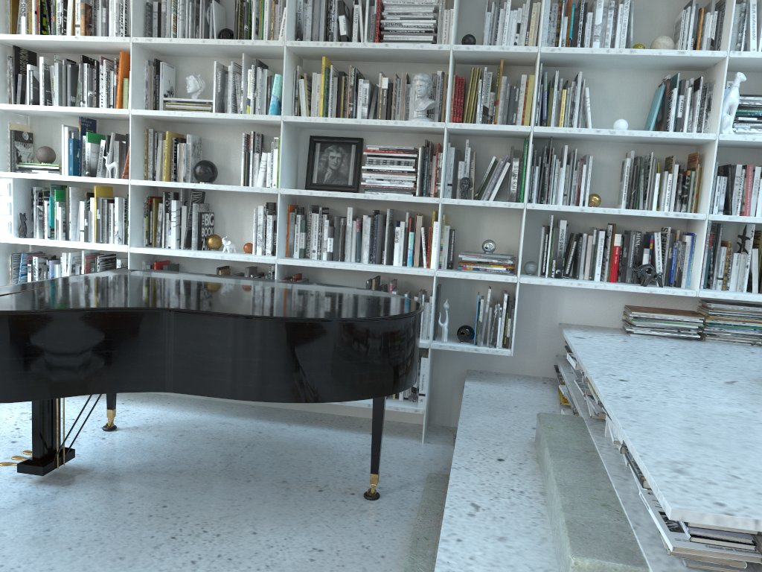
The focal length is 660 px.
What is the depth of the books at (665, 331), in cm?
339.5
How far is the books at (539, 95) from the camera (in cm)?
334.6
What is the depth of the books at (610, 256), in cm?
337.9
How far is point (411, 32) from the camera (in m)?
3.422
